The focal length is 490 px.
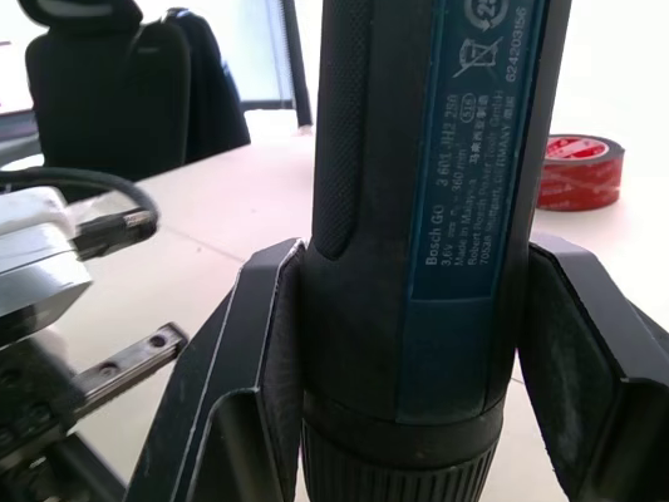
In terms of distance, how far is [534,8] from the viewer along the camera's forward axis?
5.9cm

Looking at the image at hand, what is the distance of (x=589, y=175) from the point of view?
0.463m

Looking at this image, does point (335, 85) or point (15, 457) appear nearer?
point (335, 85)

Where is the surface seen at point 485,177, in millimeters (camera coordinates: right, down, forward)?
(20, -10, 65)

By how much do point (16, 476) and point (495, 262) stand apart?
0.136 meters

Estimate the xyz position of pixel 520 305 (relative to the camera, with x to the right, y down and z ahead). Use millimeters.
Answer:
(29, 9, 76)

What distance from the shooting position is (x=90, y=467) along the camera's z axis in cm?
14.7

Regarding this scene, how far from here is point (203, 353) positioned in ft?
0.210

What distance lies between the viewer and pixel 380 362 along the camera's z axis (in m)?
0.074

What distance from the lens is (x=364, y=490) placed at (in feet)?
0.276

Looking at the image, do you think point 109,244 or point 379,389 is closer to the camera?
point 379,389

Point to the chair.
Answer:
[98,49]

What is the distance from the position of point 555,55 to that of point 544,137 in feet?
0.035

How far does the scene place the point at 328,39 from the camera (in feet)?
0.217

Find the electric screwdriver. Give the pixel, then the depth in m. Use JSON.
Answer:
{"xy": [432, 188], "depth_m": 0.064}

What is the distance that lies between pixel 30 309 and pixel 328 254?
6.9 cm

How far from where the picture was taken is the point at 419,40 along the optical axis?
0.194ft

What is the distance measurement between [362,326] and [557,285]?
0.093ft
